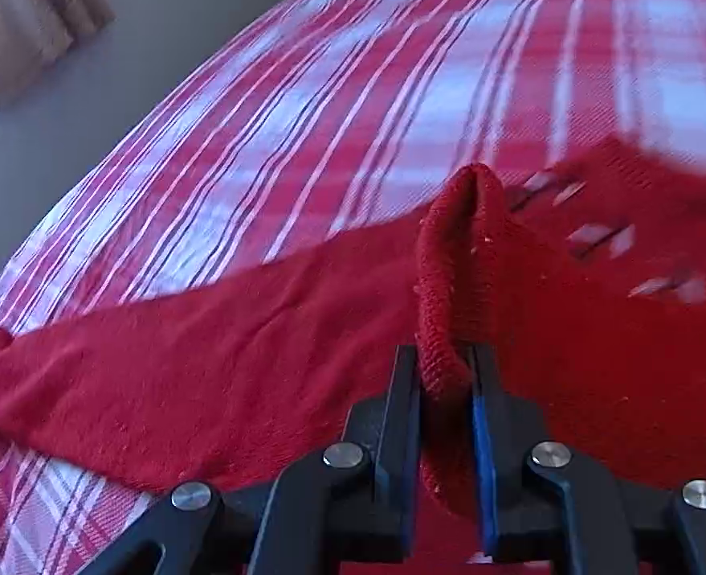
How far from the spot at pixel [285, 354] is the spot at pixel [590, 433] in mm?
146 millimeters.
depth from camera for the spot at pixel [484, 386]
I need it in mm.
98 millimeters.
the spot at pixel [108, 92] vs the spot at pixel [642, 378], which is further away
The spot at pixel [108, 92].
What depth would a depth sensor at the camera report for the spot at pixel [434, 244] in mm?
142 millimeters.
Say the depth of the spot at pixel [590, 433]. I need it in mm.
140 millimeters.
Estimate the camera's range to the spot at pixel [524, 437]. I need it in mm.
84 millimeters.
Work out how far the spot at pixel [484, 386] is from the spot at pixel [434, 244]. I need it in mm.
55 millimeters.
